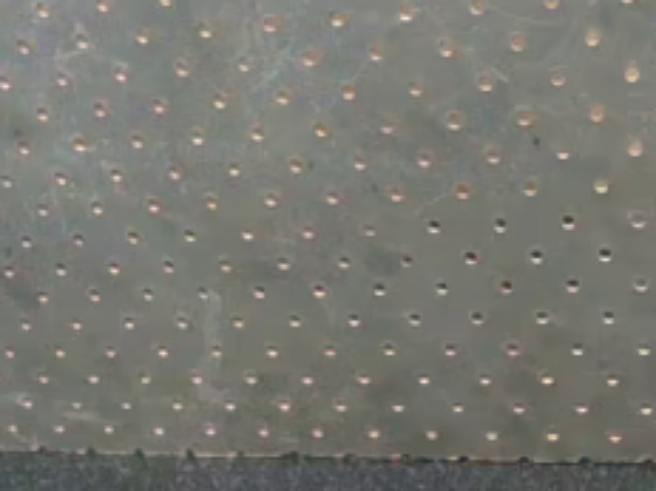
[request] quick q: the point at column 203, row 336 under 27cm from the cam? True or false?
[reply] False.
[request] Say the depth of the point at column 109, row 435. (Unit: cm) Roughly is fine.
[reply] Roughly 45cm from the viewpoint.
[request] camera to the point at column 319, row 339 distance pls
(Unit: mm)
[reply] The depth is 391mm.
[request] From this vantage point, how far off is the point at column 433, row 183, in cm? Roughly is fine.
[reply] 35cm.
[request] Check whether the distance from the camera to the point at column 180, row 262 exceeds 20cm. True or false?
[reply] True.
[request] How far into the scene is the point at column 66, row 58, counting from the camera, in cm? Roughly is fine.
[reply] 39cm, roughly.
